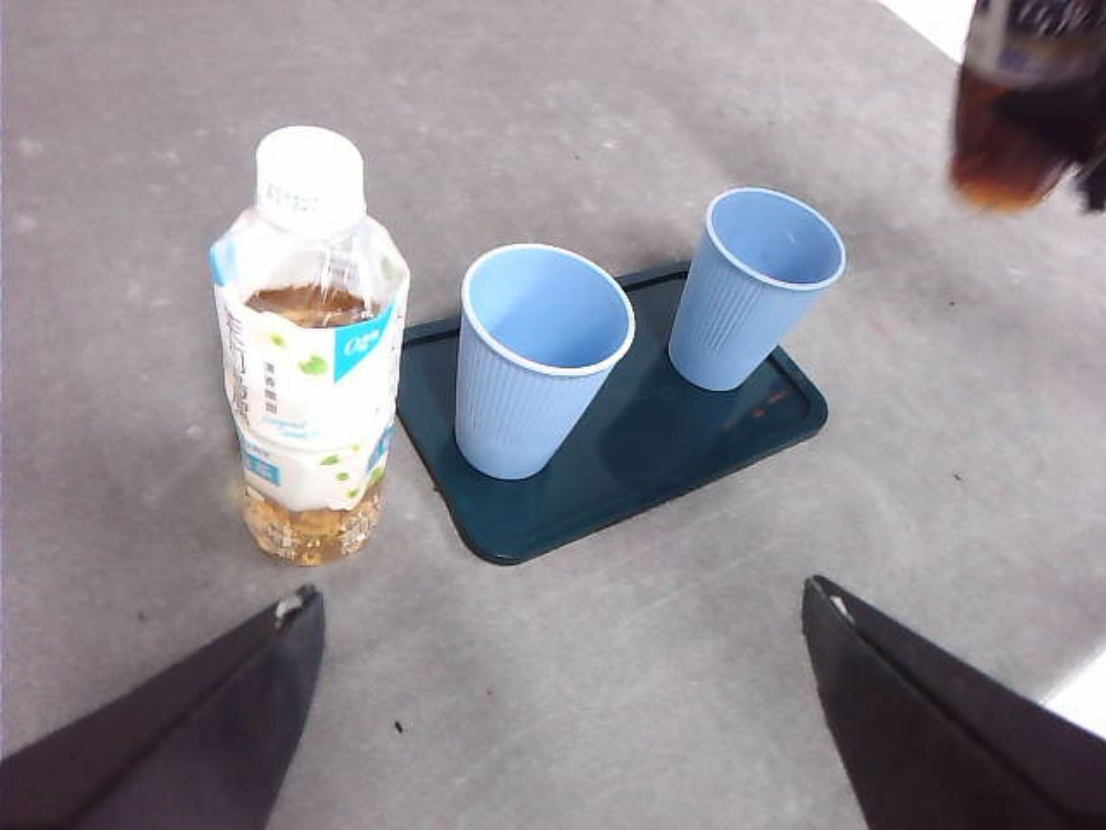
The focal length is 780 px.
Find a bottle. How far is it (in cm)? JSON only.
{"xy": [313, 277], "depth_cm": 25.0}
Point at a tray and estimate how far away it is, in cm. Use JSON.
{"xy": [654, 436], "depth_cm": 47.5}
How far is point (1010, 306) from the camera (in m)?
0.663
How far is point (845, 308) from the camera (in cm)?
60.5
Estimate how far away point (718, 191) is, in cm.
65.7
